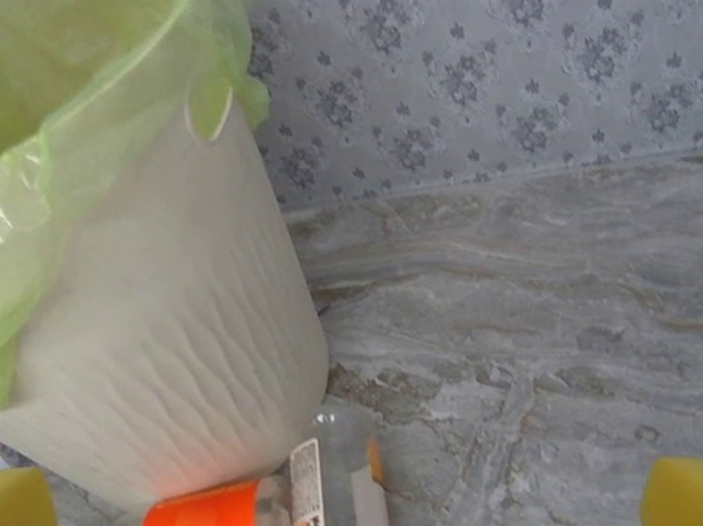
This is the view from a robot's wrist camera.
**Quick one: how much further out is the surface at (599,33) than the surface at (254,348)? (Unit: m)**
0.14 m.

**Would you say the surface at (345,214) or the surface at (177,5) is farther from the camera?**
The surface at (345,214).

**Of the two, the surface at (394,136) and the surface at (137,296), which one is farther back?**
The surface at (394,136).

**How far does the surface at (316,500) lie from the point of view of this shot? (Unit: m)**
0.35 m.

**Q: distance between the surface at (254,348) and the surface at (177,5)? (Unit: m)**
0.19 m.

